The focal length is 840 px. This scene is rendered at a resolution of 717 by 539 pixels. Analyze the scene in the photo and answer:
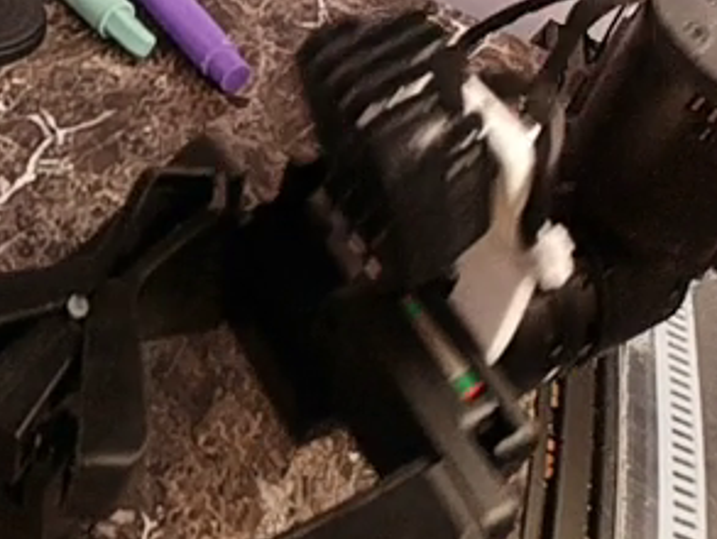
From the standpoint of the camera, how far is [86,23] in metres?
0.586

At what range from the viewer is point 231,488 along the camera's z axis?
0.381 meters

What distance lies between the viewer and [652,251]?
0.225m

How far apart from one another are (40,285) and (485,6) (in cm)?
80.6

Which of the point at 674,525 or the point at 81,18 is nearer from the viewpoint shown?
the point at 674,525

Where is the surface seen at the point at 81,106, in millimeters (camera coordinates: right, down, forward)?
(-179, -108, 522)

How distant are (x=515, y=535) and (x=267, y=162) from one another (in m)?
0.280

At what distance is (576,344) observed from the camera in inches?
9.36

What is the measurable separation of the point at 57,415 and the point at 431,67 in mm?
87

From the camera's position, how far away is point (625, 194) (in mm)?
218

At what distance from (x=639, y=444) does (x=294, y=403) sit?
0.328 metres

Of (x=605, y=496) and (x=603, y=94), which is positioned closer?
(x=603, y=94)

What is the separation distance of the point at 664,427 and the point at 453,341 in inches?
14.50

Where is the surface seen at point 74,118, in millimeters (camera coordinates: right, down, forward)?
(-180, -98, 511)

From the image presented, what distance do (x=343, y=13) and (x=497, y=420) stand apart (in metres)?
0.591

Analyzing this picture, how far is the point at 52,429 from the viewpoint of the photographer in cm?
13.9

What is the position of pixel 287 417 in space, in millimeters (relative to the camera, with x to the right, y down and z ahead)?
(-20, 42, 238)

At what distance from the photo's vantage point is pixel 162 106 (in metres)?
0.548

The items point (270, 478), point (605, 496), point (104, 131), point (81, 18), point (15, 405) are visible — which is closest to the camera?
point (15, 405)

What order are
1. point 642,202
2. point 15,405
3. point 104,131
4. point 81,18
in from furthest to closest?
point 81,18 > point 104,131 > point 642,202 > point 15,405

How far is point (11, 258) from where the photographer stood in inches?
16.55

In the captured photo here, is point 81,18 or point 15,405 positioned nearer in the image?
point 15,405

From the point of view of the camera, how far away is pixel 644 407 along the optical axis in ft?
1.690
